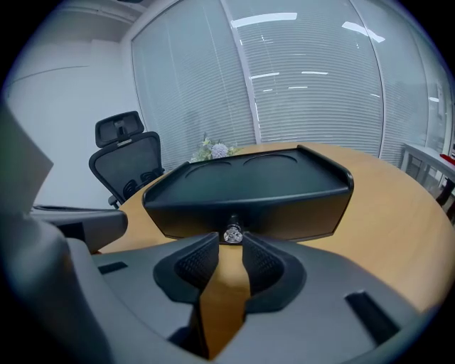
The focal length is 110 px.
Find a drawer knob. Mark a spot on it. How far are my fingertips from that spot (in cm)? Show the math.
Where the fingertips would meet: pixel (222, 232), depth ≈ 10.7 cm
Drawer knob: pixel (232, 234), depth ≈ 8.6 cm
Forward = object depth − fingertip depth = 8.6 − 10.7 = -2.1 cm
Right of the fingertips ≈ 1.0 cm
Down from the fingertips ≈ -0.8 cm
Total distance = √(forward² + right² + down²) = √((-2.1)² + 1.0² + (-0.8)²) = 2.5 cm
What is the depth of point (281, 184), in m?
0.095
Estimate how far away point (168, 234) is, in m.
0.132
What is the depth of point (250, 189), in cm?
10.0
